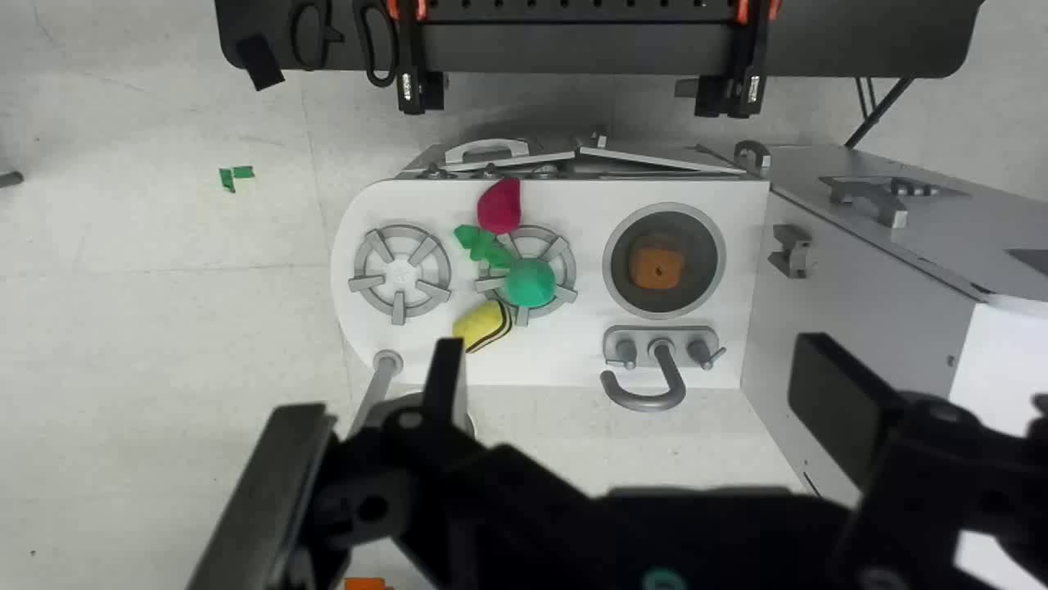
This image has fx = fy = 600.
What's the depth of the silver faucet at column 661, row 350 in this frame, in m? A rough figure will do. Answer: 0.84 meters
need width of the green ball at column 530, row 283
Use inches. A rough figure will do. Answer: 3 inches
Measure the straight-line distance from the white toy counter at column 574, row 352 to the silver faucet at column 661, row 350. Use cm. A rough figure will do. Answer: 12 centimeters
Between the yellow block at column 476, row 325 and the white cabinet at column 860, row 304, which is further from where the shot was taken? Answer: The yellow block
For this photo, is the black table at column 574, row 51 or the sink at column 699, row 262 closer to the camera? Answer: The black table
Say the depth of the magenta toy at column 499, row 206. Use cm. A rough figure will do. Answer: 76 centimeters
